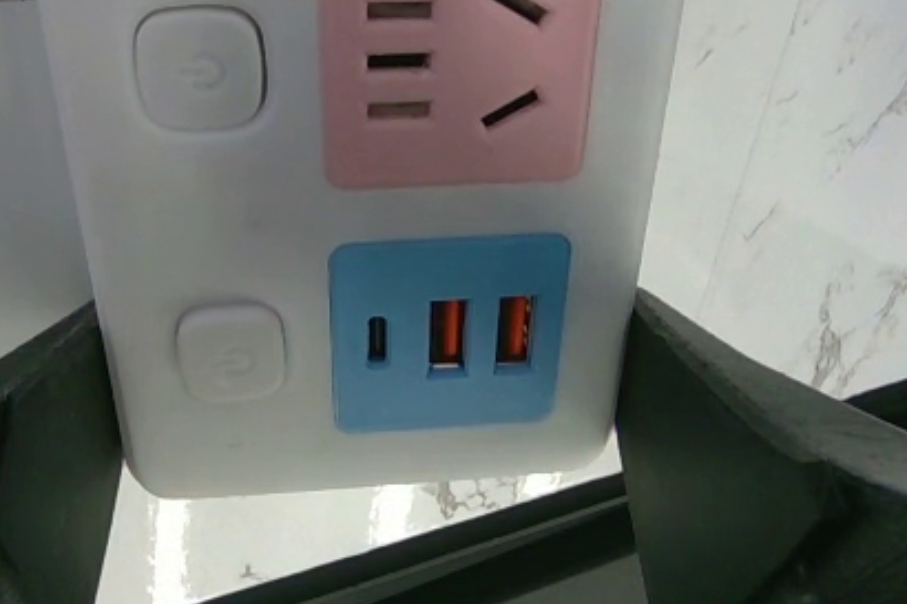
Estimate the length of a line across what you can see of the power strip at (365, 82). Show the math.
Real size ≈ 7.4 cm
Opposite edges: (56, 82), (666, 82)
Apparent size = 666 − 56 = 610 px
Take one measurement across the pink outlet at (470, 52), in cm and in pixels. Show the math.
Real size ≈ 3.3 cm
Opposite edges: (321, 55), (593, 51)
Apparent size = √((593 − 321)² + (55 − 51)²) = 272 px
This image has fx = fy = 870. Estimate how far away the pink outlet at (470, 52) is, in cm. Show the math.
Depth = focal length × real size ÷ apparent size = 870 × 3.3 ÷ 272 = 10.6 cm
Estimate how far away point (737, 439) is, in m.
0.10
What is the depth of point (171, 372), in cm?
12.2
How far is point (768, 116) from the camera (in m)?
0.21
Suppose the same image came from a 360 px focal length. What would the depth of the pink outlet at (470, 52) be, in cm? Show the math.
Depth = focal length × real size ÷ apparent size = 360 × 3.3 ÷ 272 = 4.4 cm
